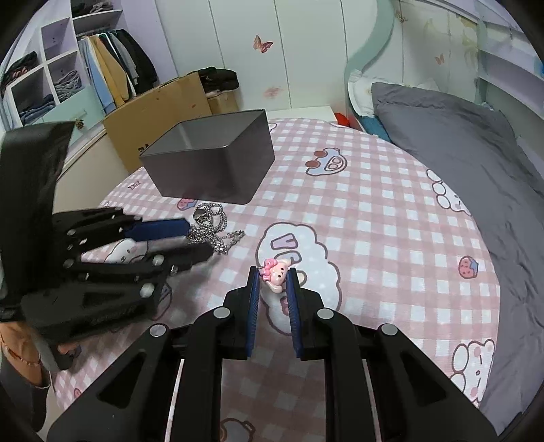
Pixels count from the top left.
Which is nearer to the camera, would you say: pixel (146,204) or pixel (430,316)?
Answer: Pixel (430,316).
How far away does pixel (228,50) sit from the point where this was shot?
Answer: Approximately 985 mm.
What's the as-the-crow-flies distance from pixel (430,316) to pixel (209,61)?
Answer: Approximately 1542 mm.
